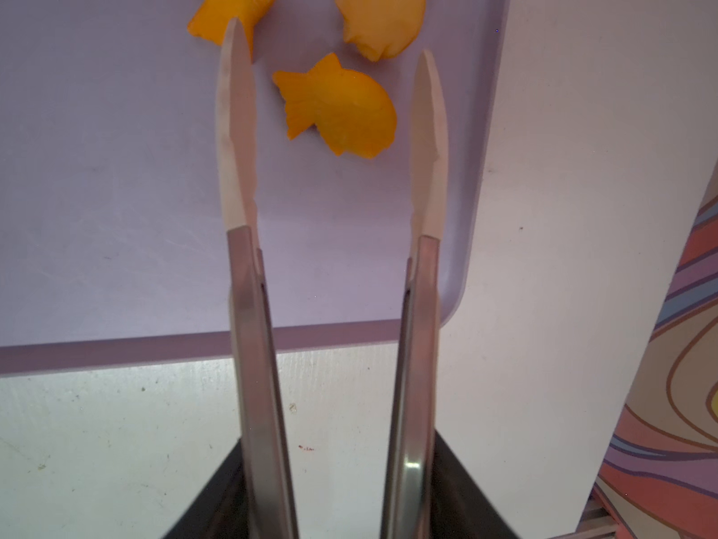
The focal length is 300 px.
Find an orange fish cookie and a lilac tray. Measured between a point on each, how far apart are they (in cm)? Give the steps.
Orange fish cookie: at (334, 98), depth ≈ 14.8 cm
Lilac tray: at (77, 264), depth ≈ 15.4 cm
Difference in the image plane ≈ 15.2 cm
Depth difference = 15.4 - 14.8 = 0.6 cm
Straight-line distance = √(difference in the image plane² + depth difference²) = √(15.2² + 0.6²) = 15.2 cm
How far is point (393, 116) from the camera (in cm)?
15.4
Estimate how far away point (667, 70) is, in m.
0.203
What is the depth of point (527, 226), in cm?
21.1
